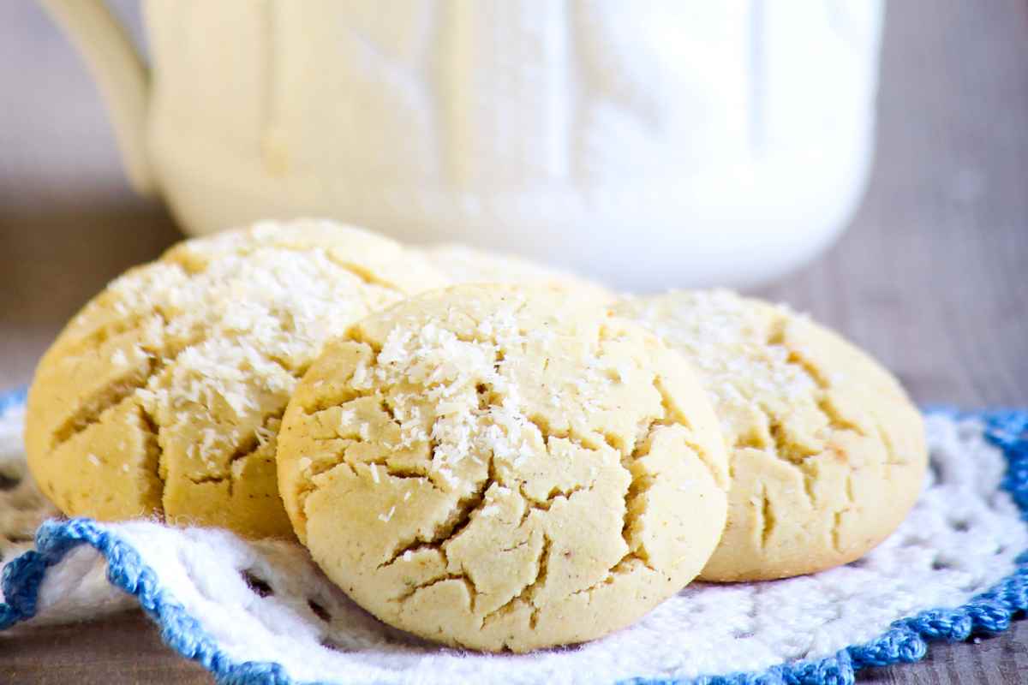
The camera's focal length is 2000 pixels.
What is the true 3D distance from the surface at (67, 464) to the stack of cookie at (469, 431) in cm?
6.6
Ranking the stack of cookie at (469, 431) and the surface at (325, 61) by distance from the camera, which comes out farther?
surface at (325, 61)
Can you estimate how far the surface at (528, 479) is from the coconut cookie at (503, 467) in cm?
0.4
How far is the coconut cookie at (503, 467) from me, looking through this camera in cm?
28.1
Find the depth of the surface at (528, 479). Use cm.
28.0
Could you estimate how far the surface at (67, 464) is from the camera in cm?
30.5
